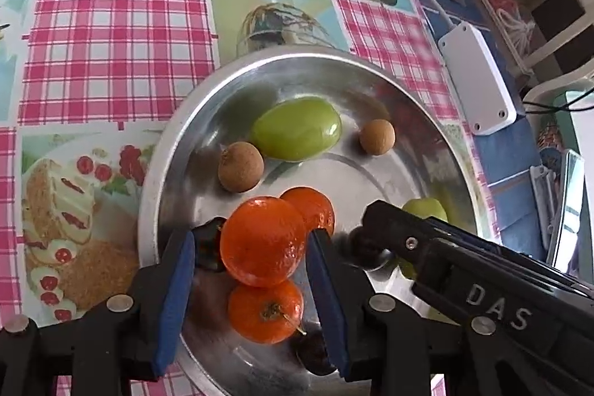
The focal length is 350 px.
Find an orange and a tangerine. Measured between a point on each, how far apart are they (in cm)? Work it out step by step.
Orange: at (263, 316), depth ≈ 14.7 cm
Tangerine: at (316, 210), depth ≈ 17.6 cm
Gap across the image ≈ 5.3 cm
Depth gap = 17.6 − 14.7 = 2.9 cm
Straight-line distance = √(gap across the image² + depth gap²) = √(5.3² + 2.9²) = 6.0 cm
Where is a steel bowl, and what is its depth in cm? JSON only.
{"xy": [256, 383], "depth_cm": 15.1}
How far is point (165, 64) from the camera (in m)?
0.21
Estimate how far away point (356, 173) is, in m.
0.23
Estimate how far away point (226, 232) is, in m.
0.14
